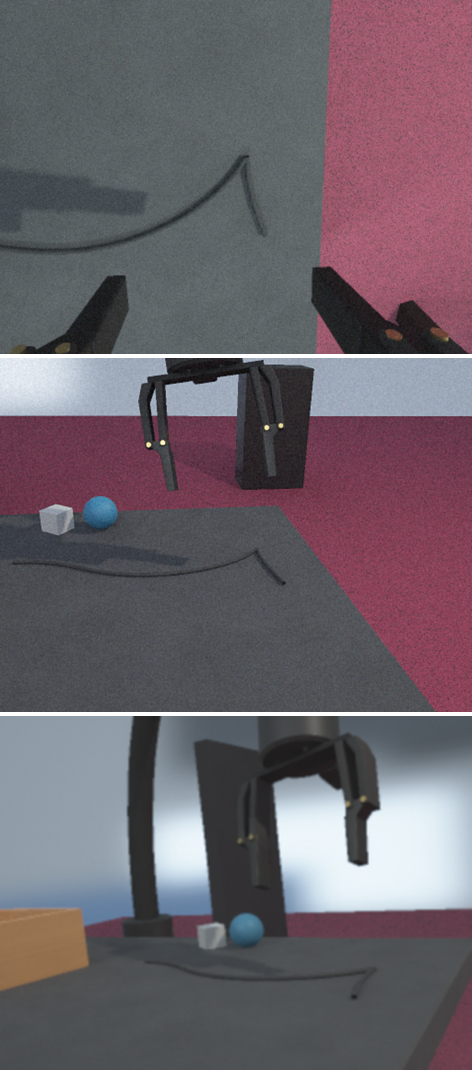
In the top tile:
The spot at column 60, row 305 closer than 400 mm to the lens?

yes

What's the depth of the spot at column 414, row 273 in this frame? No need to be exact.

1586 mm

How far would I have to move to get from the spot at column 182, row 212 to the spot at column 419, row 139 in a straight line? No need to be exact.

1183 mm

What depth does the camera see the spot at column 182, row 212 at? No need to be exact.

225 mm

